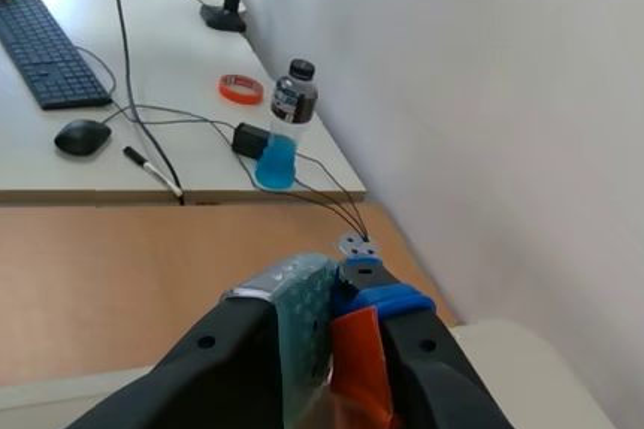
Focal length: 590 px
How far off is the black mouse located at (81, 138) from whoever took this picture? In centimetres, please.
89.9cm
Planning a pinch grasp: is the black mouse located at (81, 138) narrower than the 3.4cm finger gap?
no
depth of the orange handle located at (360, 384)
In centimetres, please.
10.6cm
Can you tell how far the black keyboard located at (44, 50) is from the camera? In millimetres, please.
1060mm
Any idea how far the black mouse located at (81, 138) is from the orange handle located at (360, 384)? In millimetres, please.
949mm
